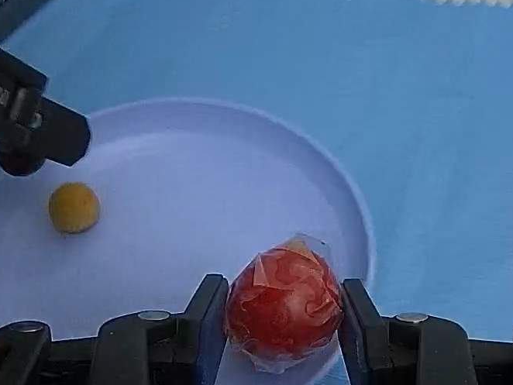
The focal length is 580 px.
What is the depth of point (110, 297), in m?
0.261
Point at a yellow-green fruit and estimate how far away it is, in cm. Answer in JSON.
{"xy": [71, 207], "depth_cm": 28.0}
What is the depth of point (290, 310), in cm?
12.3
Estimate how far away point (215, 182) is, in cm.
30.8
